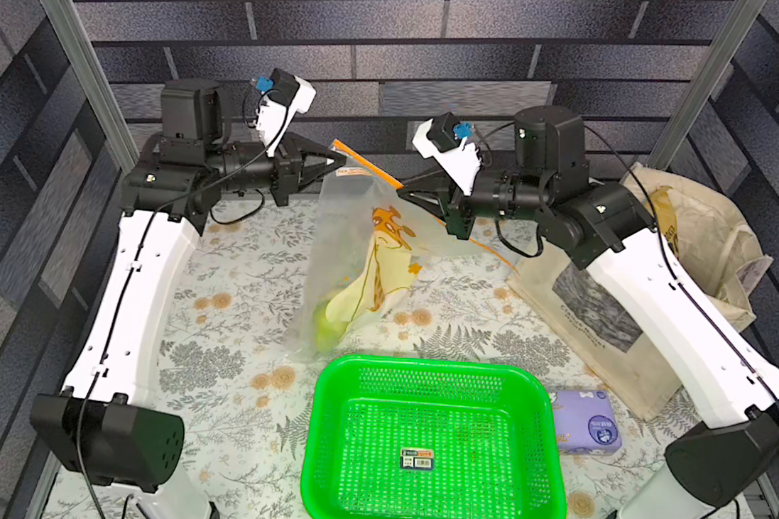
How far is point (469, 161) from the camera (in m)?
0.574
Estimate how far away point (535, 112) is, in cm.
55.1
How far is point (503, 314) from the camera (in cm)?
103.4
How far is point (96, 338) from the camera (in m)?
0.456
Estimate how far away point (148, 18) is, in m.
0.931
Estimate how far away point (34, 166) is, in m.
0.852
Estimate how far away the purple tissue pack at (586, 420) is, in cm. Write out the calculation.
Opposite edges: (586, 390), (586, 450)
True size: about 9.6 cm
Apparent size = 450 - 390 = 60 px
Focal length: about 510 px
Distance from the camera = focal length * true size / apparent size = 510 * 9.6 / 60 = 81.6 cm
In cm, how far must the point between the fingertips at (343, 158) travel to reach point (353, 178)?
3.1
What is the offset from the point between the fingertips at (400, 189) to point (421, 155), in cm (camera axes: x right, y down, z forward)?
1.8, -2.8, -9.6
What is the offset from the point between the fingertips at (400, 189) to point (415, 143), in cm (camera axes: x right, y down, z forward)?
1.1, -4.1, -10.1
